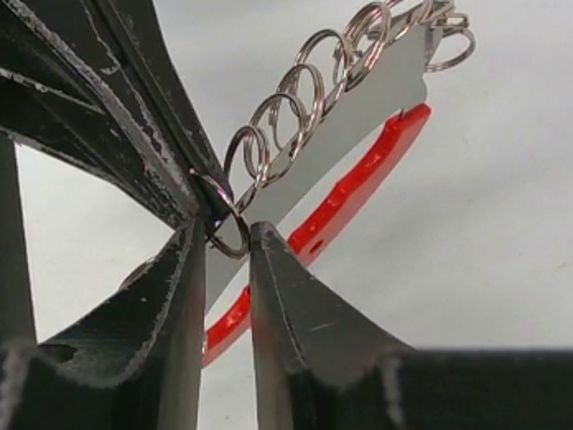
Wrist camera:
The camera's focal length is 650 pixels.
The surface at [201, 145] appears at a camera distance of 148 mm.
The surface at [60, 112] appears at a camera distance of 163 mm.
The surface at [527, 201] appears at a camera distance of 315 mm.
